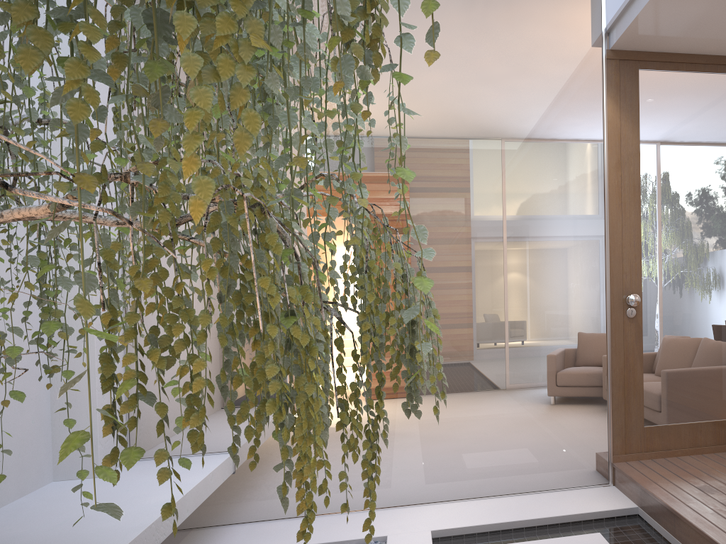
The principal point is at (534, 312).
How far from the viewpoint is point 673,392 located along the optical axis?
366 cm

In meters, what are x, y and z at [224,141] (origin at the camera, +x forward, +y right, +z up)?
(1.71, -0.89, 0.49)

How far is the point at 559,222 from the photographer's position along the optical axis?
3492 millimetres

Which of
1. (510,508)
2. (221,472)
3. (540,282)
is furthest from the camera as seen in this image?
(540,282)

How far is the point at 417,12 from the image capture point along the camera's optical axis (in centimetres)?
330

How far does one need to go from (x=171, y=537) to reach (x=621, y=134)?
127 inches

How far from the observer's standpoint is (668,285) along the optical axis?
364 cm

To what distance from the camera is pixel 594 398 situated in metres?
3.55

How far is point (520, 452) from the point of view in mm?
3464

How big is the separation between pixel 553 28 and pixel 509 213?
3.63 feet

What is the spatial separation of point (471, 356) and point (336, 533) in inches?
44.6

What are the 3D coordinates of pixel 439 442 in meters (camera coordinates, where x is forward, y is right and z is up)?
(3.37, -0.50, -0.74)

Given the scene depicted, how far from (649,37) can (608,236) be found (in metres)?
1.14

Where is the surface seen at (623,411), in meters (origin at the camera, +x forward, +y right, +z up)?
(3.58, 0.57, -0.59)

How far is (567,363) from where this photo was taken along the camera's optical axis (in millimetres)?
3515

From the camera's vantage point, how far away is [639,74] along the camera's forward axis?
3583 millimetres

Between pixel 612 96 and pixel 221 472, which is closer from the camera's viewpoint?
pixel 221 472

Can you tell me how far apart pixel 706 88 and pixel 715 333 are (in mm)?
1522

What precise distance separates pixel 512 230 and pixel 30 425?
94.7 inches

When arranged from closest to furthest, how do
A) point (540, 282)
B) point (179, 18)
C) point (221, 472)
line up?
point (179, 18)
point (221, 472)
point (540, 282)

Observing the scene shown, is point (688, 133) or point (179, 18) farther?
point (688, 133)

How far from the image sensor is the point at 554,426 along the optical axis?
11.5 feet
